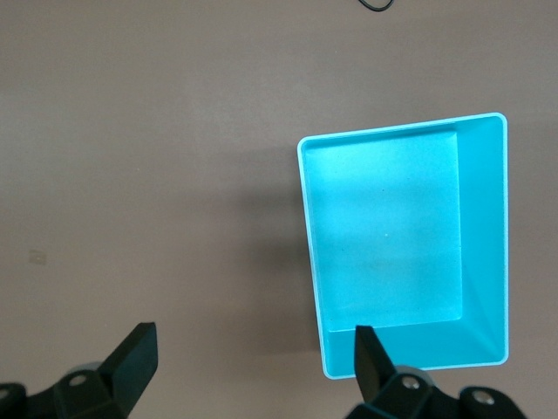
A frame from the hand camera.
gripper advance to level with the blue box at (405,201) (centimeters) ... 34
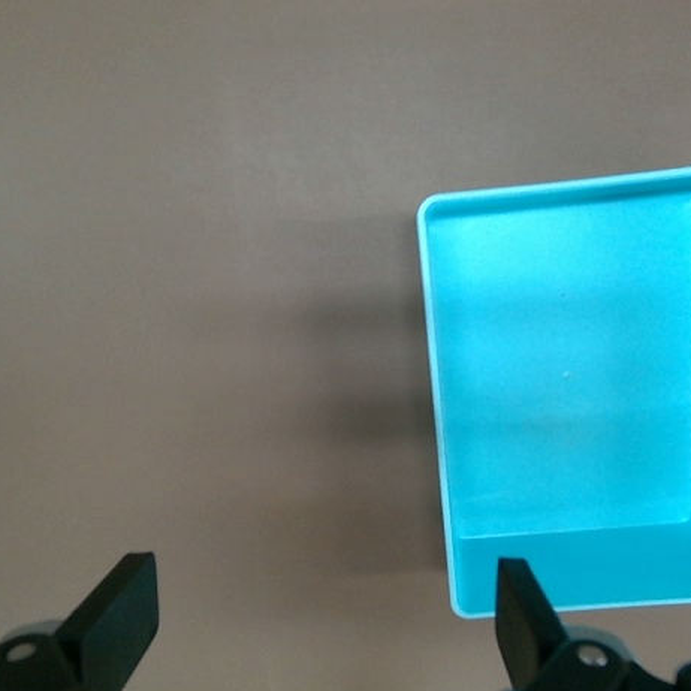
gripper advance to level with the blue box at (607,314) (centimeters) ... 33
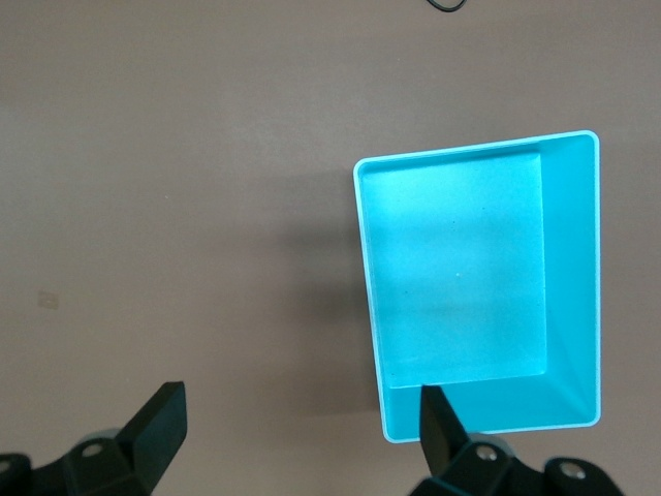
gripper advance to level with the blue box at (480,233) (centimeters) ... 34
